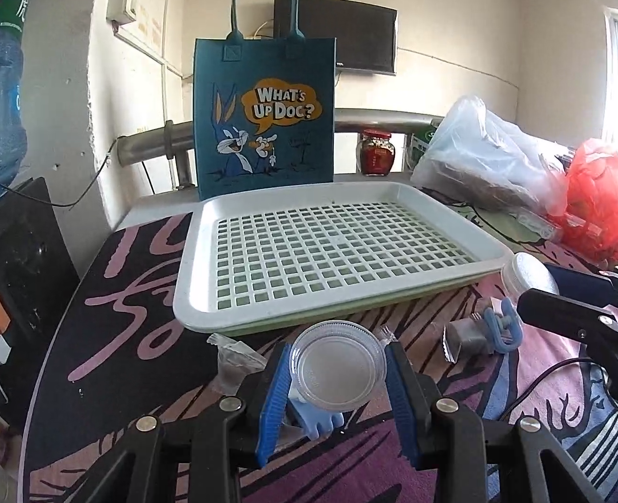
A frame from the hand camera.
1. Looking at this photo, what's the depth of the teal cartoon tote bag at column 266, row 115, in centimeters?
Its depth is about 47.3 centimeters.
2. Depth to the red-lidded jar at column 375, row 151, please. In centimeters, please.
It's about 58.6 centimeters away.
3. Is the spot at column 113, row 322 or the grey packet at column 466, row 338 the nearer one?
The grey packet at column 466, row 338 is closest.
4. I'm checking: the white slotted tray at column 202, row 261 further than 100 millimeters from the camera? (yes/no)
Yes
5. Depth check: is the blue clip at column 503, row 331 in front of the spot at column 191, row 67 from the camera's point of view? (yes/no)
Yes
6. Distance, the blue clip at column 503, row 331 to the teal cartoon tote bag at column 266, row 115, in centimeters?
That's roughly 48.0 centimeters.
